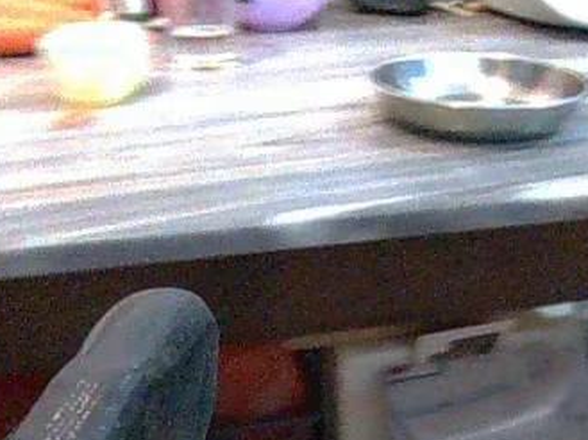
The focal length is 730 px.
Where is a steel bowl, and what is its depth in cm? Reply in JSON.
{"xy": [490, 86], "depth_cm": 56.4}
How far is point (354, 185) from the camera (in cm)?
42.2
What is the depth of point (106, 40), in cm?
54.7
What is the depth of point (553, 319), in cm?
111.6
